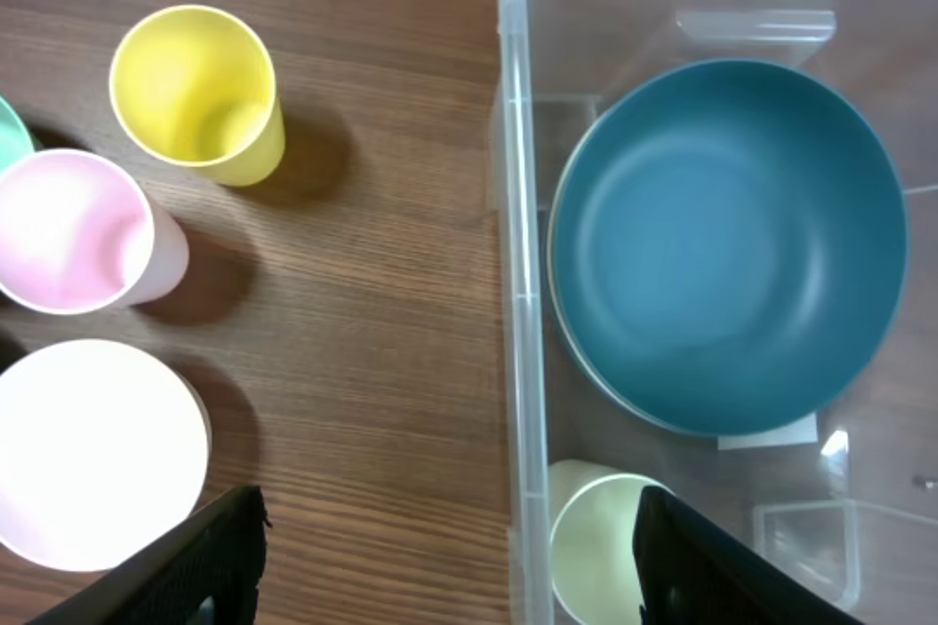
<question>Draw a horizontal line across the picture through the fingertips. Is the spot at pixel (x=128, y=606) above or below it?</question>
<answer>below</answer>
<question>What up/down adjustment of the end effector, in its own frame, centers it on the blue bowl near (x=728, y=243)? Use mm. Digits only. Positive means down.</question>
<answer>44</answer>
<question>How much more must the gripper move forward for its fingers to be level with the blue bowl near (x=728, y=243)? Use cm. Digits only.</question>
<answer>26.6</answer>
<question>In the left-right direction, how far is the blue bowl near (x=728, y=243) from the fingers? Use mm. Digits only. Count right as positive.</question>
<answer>171</answer>
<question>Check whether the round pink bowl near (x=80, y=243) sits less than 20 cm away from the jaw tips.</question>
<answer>nope</answer>
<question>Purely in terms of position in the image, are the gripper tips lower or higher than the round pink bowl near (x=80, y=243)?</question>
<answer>lower</answer>
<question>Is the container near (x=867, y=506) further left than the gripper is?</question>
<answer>nope</answer>
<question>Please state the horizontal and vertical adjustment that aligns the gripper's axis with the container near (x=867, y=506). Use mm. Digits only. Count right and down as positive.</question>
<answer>[285, 217]</answer>
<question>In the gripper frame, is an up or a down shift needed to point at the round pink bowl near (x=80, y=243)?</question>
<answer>down</answer>
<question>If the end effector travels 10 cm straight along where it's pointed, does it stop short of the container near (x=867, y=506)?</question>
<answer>yep</answer>
